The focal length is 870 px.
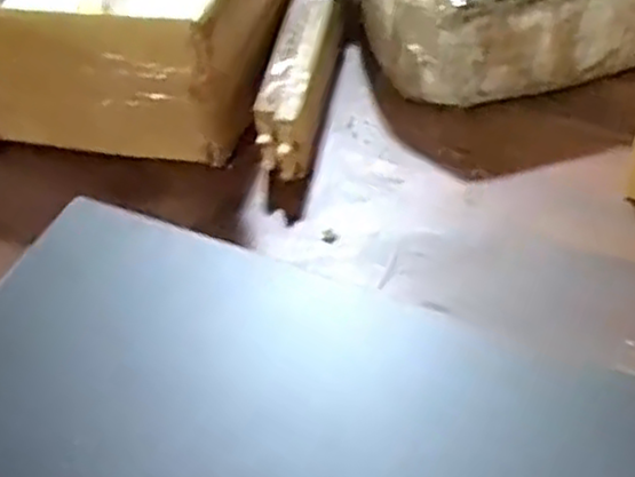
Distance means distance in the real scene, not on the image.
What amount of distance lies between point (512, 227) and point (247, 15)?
236 millimetres

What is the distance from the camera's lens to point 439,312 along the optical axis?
552 millimetres

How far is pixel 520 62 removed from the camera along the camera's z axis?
620 millimetres

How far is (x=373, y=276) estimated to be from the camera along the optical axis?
559mm

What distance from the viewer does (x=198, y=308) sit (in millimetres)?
508

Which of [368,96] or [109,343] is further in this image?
[368,96]

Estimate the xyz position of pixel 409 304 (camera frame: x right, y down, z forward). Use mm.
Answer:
(58, 42, 552)

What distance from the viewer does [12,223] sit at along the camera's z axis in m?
0.624

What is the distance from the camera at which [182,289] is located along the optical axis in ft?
1.654

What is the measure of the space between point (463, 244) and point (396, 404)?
4.60 inches

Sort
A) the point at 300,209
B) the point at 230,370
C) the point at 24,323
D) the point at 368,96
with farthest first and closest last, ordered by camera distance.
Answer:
the point at 368,96 → the point at 300,209 → the point at 230,370 → the point at 24,323

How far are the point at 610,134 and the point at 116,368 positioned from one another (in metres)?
0.373

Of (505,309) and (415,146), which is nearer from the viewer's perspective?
(505,309)

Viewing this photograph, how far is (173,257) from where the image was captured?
0.502m

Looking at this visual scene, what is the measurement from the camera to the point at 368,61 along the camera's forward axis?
0.689m

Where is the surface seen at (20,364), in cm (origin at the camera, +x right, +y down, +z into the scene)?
(-15.2, 6.4, 44.6)

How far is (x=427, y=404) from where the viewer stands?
1.751ft

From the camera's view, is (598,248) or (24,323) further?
(598,248)

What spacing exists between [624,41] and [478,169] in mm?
148

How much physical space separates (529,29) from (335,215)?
189 mm

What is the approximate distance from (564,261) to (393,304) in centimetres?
11.6

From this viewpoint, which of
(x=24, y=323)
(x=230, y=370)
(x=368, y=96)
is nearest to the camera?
(x=24, y=323)

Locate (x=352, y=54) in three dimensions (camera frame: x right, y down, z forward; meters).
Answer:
(0.029, -0.151, 0.705)
